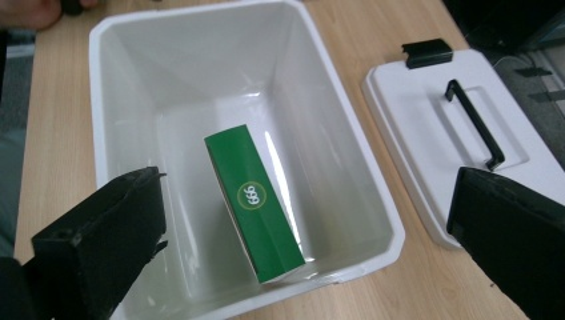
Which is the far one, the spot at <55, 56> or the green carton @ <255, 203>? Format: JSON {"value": "spot at <55, 56>"}
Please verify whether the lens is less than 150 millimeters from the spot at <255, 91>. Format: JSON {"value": false}
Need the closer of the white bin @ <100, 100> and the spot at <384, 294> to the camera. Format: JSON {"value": "white bin @ <100, 100>"}
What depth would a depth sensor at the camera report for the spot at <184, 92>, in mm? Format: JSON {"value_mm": 323}
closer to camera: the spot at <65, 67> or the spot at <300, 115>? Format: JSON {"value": "spot at <300, 115>"}
